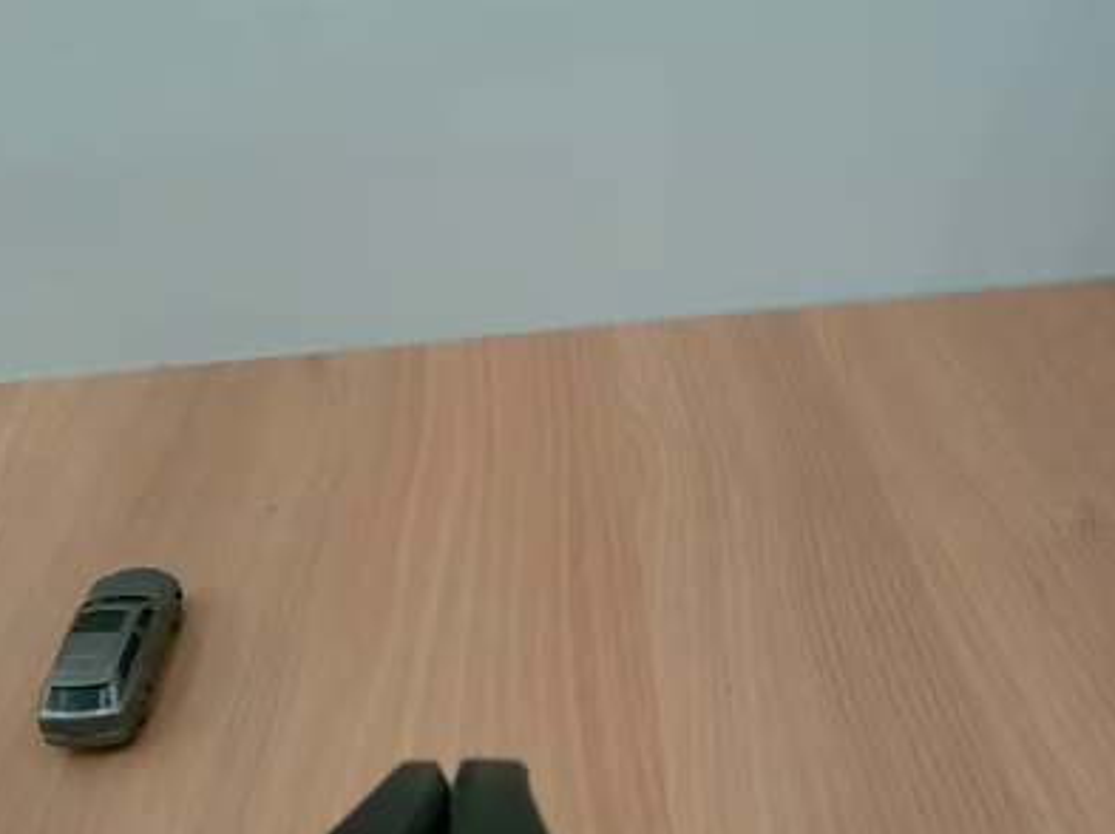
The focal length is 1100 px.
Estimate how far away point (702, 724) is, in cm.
28.6
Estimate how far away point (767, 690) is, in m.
0.294
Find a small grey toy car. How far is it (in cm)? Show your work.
Pixel: (97, 702)
Edges: (63, 642), (159, 676)
Size in the image = √((159 - 63)² + (676 - 642)²) = 102 px
True size ≈ 2.7 cm
Distance from the camera = focal length · true size / size in the image = 1100 · 2.7 / 102 = 29.1 cm
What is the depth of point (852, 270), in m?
0.469
